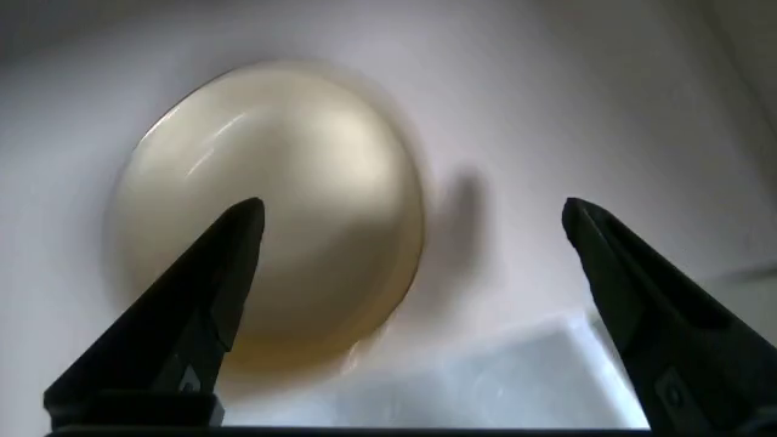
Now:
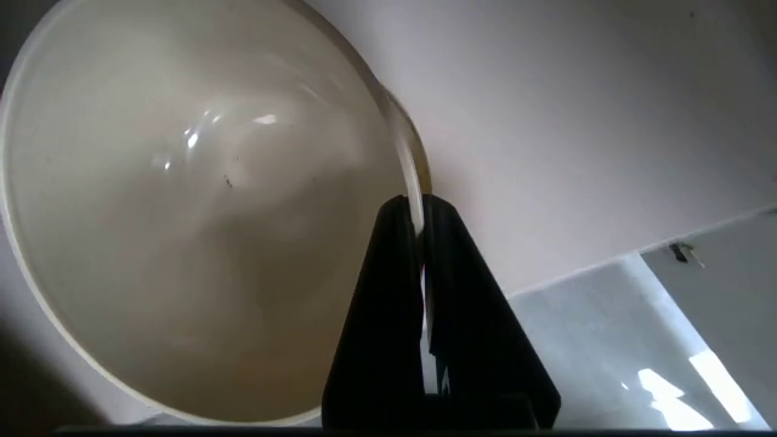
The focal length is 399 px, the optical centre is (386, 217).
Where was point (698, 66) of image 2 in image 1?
[678, 131]
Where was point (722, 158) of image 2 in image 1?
[699, 218]
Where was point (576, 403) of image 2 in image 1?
out of view
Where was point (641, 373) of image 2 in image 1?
out of view
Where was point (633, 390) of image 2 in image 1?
out of view
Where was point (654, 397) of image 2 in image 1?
out of view
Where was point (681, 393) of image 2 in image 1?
out of view
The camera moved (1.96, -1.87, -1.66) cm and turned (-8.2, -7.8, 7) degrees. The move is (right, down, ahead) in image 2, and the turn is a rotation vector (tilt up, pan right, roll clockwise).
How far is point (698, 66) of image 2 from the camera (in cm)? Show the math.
Same point in image 1: (678, 131)
Lens distortion: small
Without the rotation = (678, 131) rotated by (8.2, 7.8, -7) degrees = (771, 8)
Shift in x = 771 − 698 = 73 px
Pixels from centre = 771 − 386 = 385 px
Depth = (focal length × move right − pixels from centre × move ahead) ÷ shift = (399 × 1.96 − 385 × (-1.66)) ÷ 73 = (782.04 − (-639.1)) ÷ 73 = 1421.14 ÷ 73 = 19.5 cm
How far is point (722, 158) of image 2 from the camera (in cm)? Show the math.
Same point in image 1: (699, 218)
Lens distortion: small
Without the rotation = (699, 218) rotated by (8.2, 7.8, -7) degrees = (799, 109)
Shift in x = 799 − 722 = 77 px
Pixels from centre = 799 − 386 = 413 px
Depth = (focal length × move right − pixels from centre × move ahead) ÷ shift = (399 × 1.96 − 413 × (-1.66)) ÷ 77 = (782.04 − (-685.58)) ÷ 77 = 1467.62 ÷ 77 = 19.1 cm
